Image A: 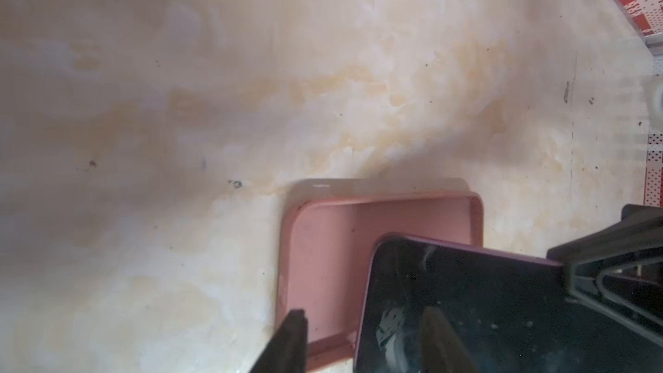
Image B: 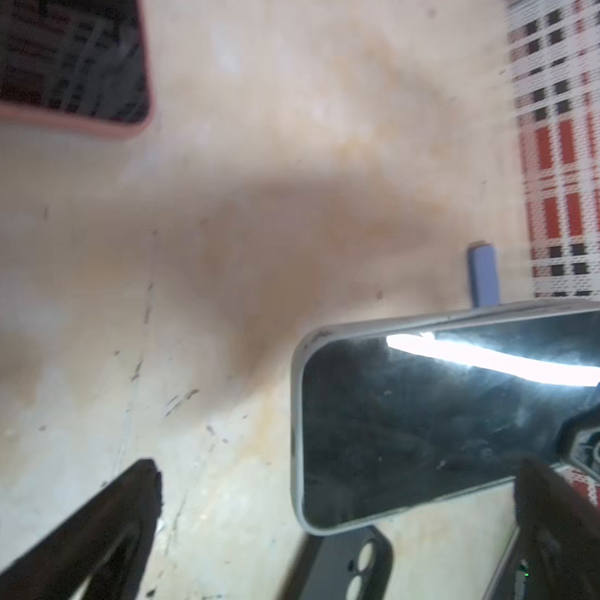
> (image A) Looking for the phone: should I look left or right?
right
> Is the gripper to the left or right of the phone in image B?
left
